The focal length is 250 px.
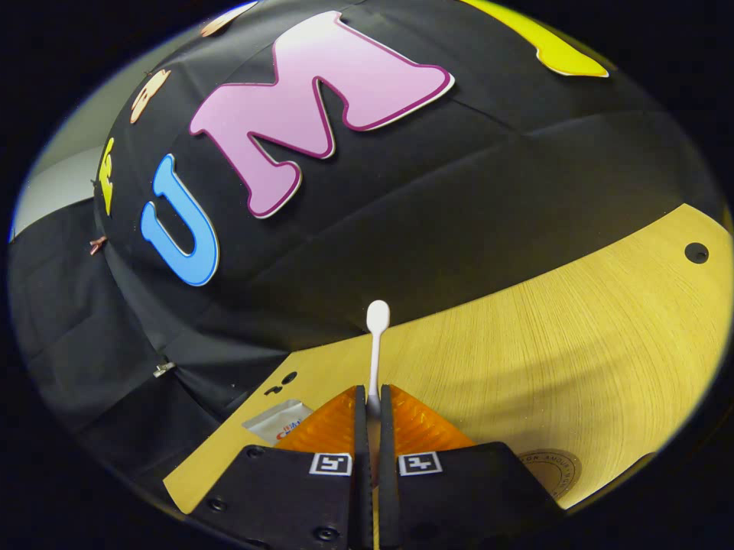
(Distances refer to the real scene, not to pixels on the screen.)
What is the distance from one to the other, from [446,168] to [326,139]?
159 millimetres

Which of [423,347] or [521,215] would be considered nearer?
[521,215]

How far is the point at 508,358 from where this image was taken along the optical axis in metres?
0.23

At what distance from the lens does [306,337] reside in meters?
0.59

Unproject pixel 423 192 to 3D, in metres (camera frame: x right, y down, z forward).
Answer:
(0.071, -0.117, 0.286)

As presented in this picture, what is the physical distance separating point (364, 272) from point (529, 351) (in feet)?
0.89

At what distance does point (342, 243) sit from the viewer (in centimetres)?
36.1

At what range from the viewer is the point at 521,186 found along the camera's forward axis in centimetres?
24.3

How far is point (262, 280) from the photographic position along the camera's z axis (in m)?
0.46

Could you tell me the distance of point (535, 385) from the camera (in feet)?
0.57

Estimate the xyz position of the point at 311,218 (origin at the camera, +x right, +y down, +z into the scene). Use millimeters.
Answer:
(-81, -95, 347)

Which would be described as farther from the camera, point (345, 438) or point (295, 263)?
point (295, 263)

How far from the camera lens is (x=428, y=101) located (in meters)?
0.21

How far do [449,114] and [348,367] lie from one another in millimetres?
487

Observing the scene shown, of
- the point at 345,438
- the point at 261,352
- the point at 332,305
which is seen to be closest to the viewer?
the point at 345,438

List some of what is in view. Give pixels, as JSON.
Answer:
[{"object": "toothbrush", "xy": [374, 347]}, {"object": "coaster", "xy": [549, 473]}]

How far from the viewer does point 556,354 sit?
0.19m

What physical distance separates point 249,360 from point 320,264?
0.58m
